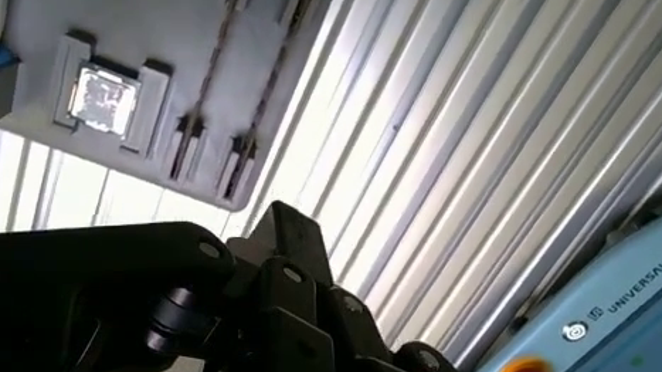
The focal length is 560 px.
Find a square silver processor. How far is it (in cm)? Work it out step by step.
Location: (105, 97)
Endpoints: (74, 90), (133, 110)
Span in pixels = √((133 − 74)² + (110 − 90)²) = 62 px
Real span ≈ 3.6 cm
Depth = focal length × real span / span in pixels = 560 × 3.6 / 62 = 32.5 cm
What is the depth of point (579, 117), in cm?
34.9
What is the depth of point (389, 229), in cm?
39.3
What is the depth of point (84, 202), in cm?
38.6
